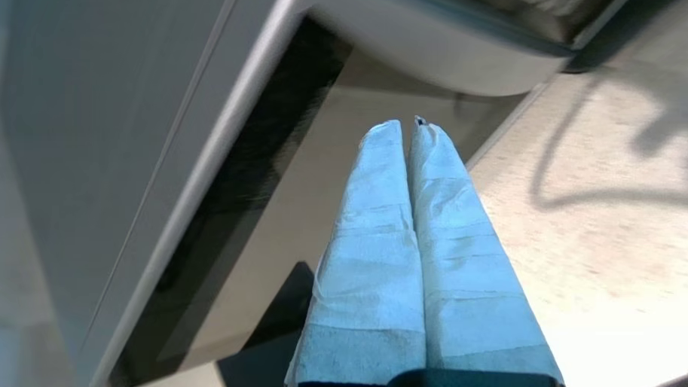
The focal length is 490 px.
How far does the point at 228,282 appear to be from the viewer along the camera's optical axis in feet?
1.180

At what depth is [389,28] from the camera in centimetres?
20.4

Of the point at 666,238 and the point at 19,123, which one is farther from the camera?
the point at 19,123

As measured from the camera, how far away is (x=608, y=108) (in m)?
0.364

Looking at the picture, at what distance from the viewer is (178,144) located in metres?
0.241

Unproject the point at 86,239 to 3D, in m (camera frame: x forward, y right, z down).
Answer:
(0.351, -0.183, 0.032)

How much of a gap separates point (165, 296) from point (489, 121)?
26.7cm

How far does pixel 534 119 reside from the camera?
0.406 m

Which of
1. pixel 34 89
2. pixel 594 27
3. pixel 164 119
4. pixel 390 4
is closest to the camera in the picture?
pixel 390 4

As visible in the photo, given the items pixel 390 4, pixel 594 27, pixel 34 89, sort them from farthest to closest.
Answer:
pixel 34 89 → pixel 594 27 → pixel 390 4

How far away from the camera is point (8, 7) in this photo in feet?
1.685

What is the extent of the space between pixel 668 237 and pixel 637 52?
13.7 centimetres

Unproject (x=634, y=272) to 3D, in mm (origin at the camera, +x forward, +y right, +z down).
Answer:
(364, 219, 59)

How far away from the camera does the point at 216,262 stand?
32.4 centimetres

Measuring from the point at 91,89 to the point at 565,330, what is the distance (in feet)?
1.324

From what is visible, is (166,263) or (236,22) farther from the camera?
(166,263)

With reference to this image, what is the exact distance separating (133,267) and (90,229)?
70 millimetres

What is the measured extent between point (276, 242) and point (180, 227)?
0.092 metres

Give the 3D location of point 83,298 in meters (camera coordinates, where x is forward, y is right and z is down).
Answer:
(0.365, -0.192, 0.077)

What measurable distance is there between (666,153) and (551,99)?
0.094 m

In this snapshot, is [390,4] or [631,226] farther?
[631,226]

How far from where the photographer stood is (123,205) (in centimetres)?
29.7

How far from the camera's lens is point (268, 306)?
0.442 metres
